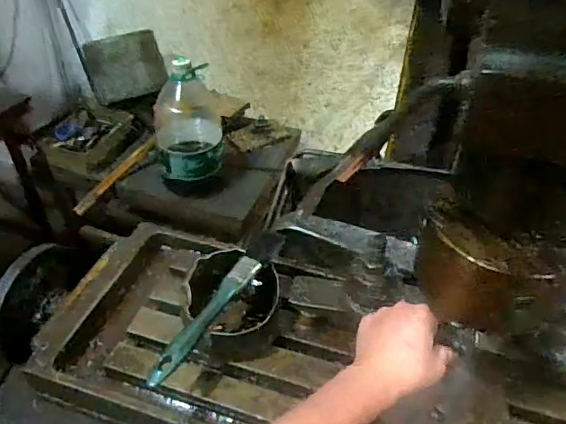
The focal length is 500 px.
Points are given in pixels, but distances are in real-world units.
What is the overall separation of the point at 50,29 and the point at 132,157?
0.76m

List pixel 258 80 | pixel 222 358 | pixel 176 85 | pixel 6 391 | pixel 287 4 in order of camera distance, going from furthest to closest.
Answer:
pixel 258 80, pixel 287 4, pixel 6 391, pixel 176 85, pixel 222 358

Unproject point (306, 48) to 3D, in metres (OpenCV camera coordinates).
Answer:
(0.079, -0.556, 1.690)

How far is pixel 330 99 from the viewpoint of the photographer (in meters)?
1.80

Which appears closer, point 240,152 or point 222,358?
point 222,358

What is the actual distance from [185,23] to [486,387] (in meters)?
1.66

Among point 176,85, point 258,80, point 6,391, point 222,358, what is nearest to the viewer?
point 222,358

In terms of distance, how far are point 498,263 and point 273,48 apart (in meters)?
1.46

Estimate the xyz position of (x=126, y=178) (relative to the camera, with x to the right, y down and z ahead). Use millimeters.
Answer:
(-487, -105, 1544)

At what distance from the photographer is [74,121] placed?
5.023 ft

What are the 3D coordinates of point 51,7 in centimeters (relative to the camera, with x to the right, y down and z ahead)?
(-86.4, -76.2, 185.1)

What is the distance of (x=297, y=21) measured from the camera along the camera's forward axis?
1644 millimetres

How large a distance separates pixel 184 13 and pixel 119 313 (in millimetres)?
1416

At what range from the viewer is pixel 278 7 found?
161.0cm

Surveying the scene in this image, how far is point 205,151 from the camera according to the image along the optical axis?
1.37m

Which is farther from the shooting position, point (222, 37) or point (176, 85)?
point (222, 37)

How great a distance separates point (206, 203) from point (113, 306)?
895 mm

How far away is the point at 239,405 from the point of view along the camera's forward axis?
49.1 cm

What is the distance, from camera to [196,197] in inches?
58.27

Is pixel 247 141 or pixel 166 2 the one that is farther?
pixel 166 2

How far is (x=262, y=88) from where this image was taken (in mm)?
1802

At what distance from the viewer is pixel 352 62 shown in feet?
5.63

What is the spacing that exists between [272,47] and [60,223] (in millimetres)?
938
